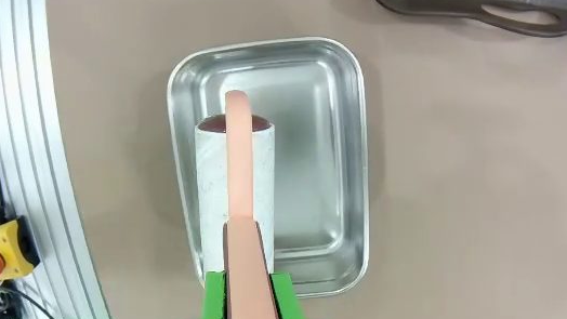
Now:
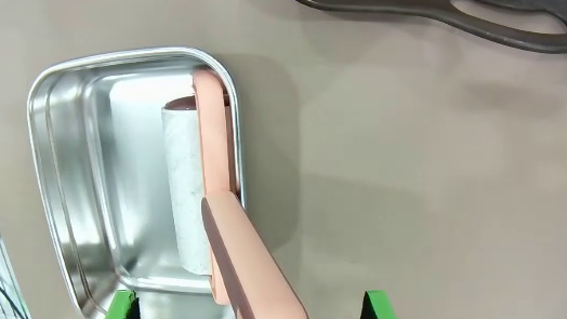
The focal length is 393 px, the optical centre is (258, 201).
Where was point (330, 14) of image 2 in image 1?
[399, 18]
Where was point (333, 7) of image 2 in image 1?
[411, 11]
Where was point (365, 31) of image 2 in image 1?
[424, 31]
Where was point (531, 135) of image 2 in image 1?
[543, 101]
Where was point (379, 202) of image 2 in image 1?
[444, 161]
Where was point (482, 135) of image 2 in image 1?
[509, 103]
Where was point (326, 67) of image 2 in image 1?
[399, 58]
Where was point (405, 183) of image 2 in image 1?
[461, 144]
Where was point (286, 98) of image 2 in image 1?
[372, 83]
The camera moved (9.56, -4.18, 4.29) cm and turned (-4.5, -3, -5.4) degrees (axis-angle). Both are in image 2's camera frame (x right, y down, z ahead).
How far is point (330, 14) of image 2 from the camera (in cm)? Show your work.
Same point in image 1: (399, 18)
Lens distortion: too large to triangulate
Depth by eye ≈ 20.9 cm
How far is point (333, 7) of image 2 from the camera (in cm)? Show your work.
Same point in image 1: (411, 11)
Lens distortion: too large to triangulate
Depth by eye ≈ 18.2 cm
